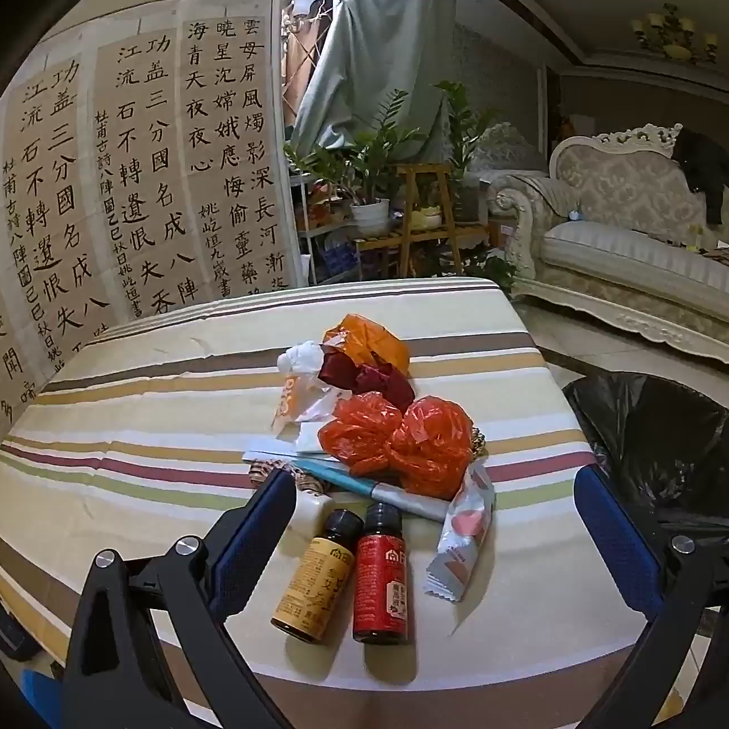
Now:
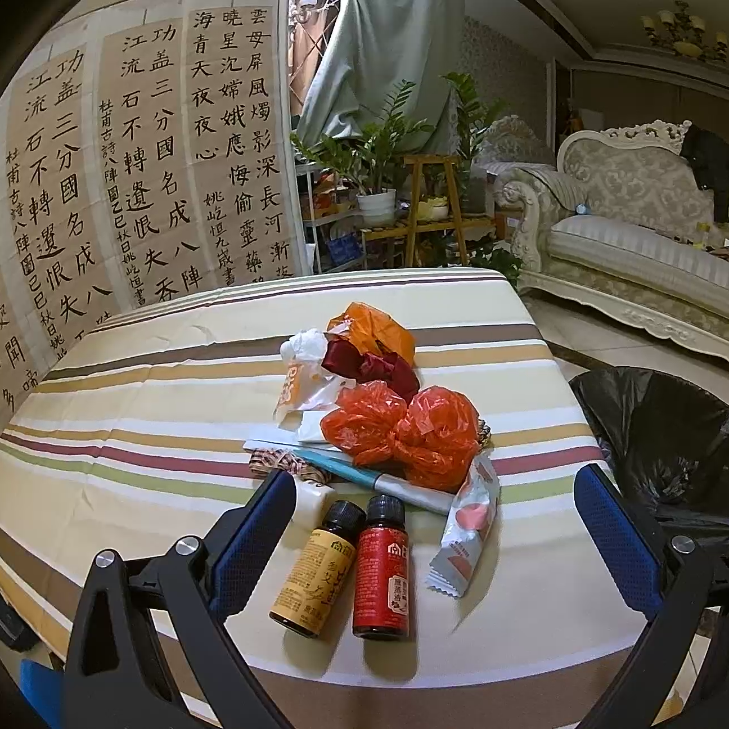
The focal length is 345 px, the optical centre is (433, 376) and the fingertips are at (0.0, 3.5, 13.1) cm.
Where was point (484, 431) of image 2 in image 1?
[478, 439]
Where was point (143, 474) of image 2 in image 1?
[144, 485]
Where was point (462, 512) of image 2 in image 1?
[458, 519]
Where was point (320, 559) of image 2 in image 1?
[319, 566]
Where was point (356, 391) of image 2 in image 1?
[352, 402]
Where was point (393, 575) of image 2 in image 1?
[391, 580]
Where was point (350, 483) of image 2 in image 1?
[347, 492]
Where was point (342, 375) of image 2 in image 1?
[339, 386]
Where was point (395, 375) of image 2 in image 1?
[390, 385]
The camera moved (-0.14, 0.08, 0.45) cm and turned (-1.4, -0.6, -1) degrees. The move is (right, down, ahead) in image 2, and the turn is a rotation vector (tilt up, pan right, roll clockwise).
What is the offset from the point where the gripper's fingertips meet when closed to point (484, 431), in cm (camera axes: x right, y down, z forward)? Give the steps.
Match in image 1: (478, 439)
Lens distortion: small
Corrected for the turn = (478, 439) rotated by (1.4, 0.6, 1) degrees = (480, 431)
Disparity in x = 480 - 484 = -4 px, too small to triangulate
Depth by eye ~ 21.0 cm
Right of the camera = (x - centre x) * depth / focal length = (484 - 433) * 21.0 / 345 = 3.1 cm
Down from the camera = (y - centre y) * depth / focal length = (431 - 376) * 21.0 / 345 = 3.3 cm
Offset = (right, down, depth) - fingertips = (3.1, 3.3, 21.0) - (0.0, 3.5, 13.1) = (3.1, -0.2, 7.9) cm
If I closed now, would that point be between the fingertips? no
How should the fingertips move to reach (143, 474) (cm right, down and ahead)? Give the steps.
Match in image 1: (144, 485)
Lens distortion: too large to triangulate
Depth by eye ~ 18.4 cm
Right of the camera ~ -21.9 cm
Down from the camera ~ 7.4 cm
Offset = (right, down, depth) - fingertips = (-21.9, 7.4, 18.4) - (0.0, 3.5, 13.1) = (-21.9, 3.9, 5.3) cm
If I closed now, would that point be between the fingertips? no
